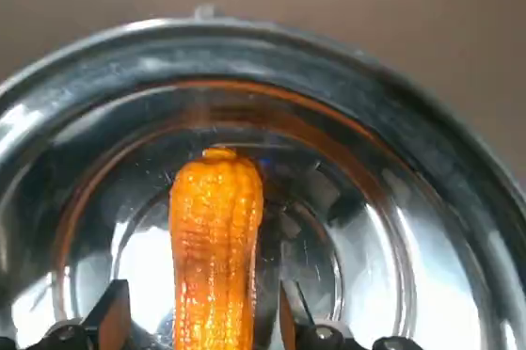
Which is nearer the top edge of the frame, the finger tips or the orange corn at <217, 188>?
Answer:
The orange corn at <217, 188> is closer to the top edge than the finger tips.
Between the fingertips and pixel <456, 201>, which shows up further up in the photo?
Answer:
In the photo, pixel <456, 201> appears further up.
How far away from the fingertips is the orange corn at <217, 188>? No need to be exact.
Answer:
That's about 2 inches.
